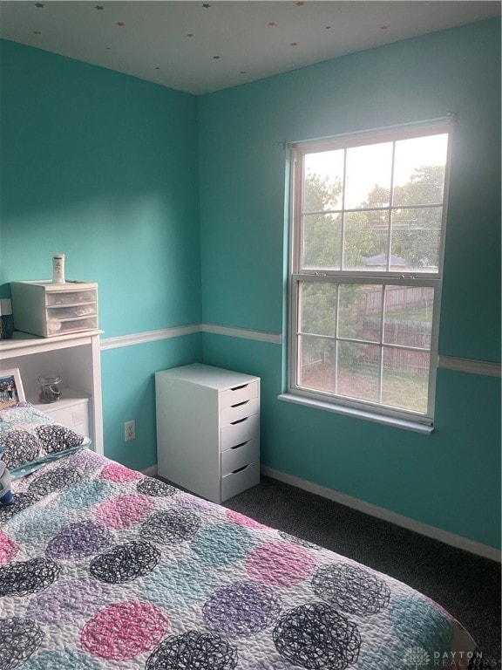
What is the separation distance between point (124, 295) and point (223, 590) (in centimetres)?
200

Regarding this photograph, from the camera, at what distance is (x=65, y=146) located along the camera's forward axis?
2613mm

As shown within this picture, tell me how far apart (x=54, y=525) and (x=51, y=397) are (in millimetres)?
1086

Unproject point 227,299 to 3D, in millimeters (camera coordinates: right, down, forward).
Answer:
(-148, -226, 3301)

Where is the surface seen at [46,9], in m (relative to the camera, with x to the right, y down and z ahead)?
(-0.81, -1.28, 2.04)

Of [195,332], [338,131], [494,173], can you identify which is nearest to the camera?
[494,173]

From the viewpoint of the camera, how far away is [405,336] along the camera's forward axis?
8.64 feet

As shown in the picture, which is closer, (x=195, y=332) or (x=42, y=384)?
(x=42, y=384)

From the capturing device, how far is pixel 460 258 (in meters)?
2.36

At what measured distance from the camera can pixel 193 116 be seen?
3217 mm

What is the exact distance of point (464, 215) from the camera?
7.61 feet

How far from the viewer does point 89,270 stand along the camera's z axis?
9.14ft

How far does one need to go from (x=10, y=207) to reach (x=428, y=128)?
200 cm

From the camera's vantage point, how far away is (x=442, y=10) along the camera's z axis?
207 centimetres

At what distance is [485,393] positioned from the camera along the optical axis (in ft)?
7.68

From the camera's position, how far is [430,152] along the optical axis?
96.7 inches

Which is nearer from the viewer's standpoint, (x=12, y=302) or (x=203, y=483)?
(x=12, y=302)

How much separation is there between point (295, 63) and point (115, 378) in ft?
6.45

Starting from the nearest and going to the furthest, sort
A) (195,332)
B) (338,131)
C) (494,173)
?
(494,173) < (338,131) < (195,332)

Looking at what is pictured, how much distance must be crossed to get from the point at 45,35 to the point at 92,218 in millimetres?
853

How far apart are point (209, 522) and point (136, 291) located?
175cm

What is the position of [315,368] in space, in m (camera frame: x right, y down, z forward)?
(0.38, 0.20, 3.04)
